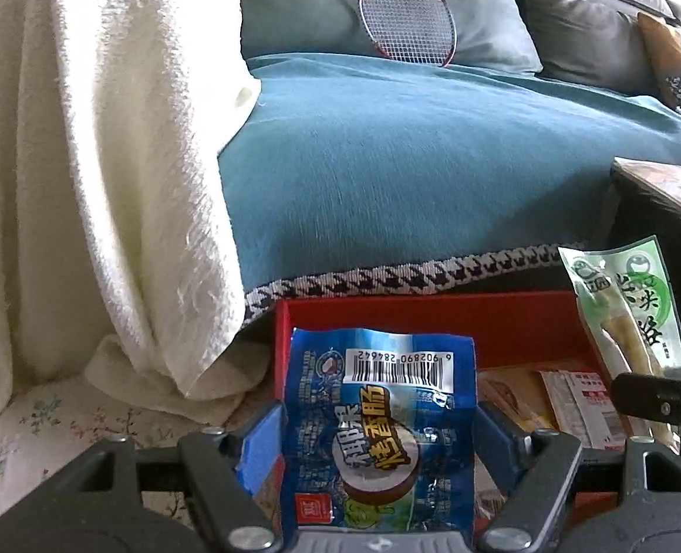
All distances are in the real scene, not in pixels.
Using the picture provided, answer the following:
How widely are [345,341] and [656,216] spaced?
323mm

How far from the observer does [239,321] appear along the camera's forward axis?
250 mm

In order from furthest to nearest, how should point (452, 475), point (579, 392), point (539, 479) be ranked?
point (579, 392) > point (452, 475) > point (539, 479)

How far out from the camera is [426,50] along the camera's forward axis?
74.8cm

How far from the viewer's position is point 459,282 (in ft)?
1.05

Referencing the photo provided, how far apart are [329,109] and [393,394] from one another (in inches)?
11.45

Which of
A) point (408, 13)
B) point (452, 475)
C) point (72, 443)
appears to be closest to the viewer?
point (452, 475)

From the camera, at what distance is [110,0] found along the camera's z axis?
0.18 metres

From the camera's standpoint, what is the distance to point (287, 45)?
0.69 metres

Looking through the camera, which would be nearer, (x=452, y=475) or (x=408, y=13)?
(x=452, y=475)

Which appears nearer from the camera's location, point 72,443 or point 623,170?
point 72,443

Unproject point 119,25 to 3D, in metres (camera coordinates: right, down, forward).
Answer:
(-0.122, -0.138, 0.187)

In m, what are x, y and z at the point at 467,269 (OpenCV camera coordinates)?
(0.096, -0.006, 0.321)

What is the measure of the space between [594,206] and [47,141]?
1.429 ft

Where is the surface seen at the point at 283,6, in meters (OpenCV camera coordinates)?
(-0.110, -0.482, 0.670)

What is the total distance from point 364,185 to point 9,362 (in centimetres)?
30.9

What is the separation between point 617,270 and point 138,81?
271 mm

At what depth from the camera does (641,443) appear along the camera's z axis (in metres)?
0.08

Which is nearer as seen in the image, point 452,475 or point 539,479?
point 539,479

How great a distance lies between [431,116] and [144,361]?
0.951 ft

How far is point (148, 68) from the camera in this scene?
20.1 cm

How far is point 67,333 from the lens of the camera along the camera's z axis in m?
0.29

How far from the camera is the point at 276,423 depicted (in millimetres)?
128
